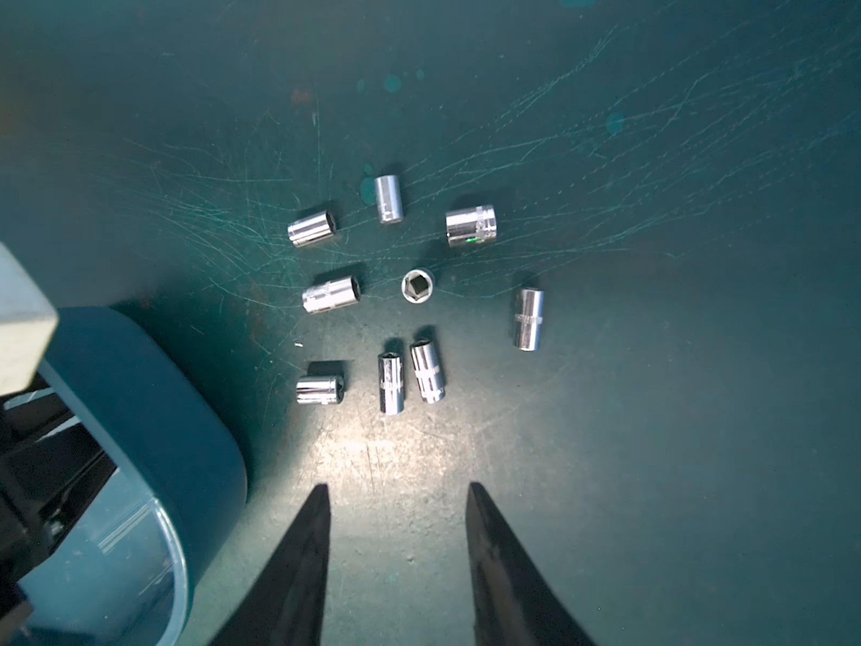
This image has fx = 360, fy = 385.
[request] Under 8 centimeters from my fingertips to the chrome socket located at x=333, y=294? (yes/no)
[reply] no
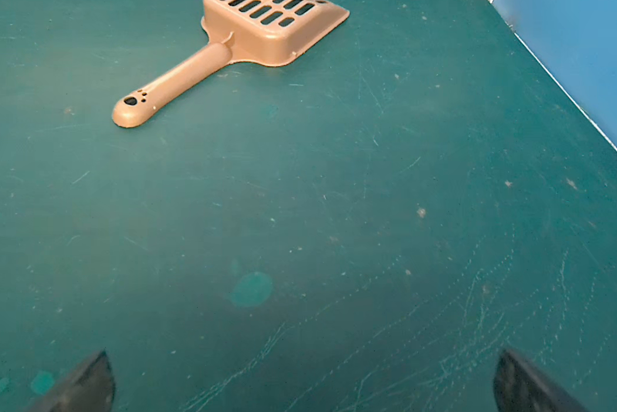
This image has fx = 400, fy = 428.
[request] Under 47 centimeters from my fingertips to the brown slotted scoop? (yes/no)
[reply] yes
